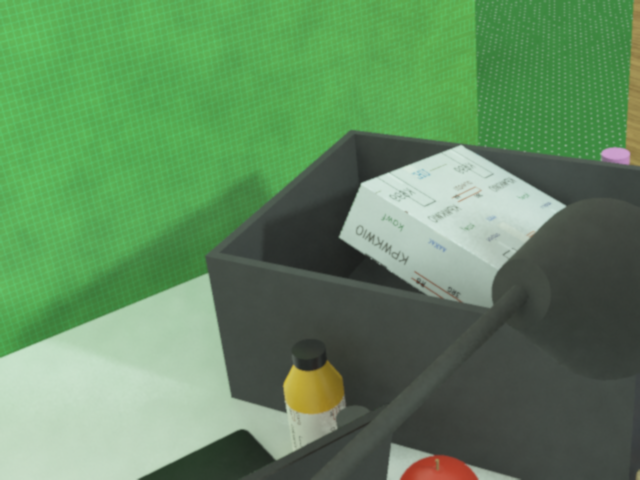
How far away from the viewer does the bottle at x=312, y=393 sit?
1) 863 mm
2) 1803 mm
3) 413 mm
1

How far away from the viewer does pixel x=587, y=315 sit?
1) 571 mm
2) 1141 mm
1

Along the viewing direction, how far away is pixel x=601, y=437?
1) 526 mm
2) 341 mm
3) 813 mm
4) 221 mm
3

Estimate the distance from the camera to pixel x=37, y=370.
1) 4570 mm
2) 1767 mm
3) 1099 mm
4) 2842 mm
3

What's the depth of pixel x=477, y=449 in this frame?
1) 888 mm
2) 609 mm
1

